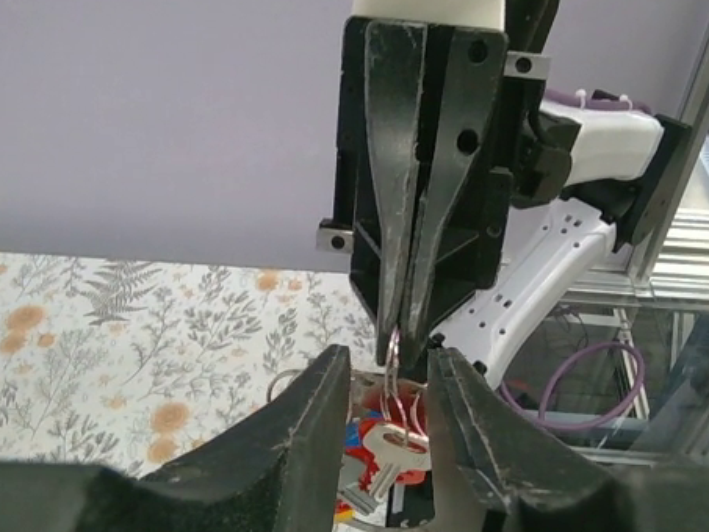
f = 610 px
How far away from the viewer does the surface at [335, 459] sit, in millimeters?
About 113 mm.

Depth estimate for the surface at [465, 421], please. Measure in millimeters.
About 93 mm.

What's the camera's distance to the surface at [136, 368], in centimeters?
About 71.8 cm.

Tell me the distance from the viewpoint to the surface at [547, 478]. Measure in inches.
About 2.7 in.

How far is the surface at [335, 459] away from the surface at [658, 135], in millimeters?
About 493 mm.

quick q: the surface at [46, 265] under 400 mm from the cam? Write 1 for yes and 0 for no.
0

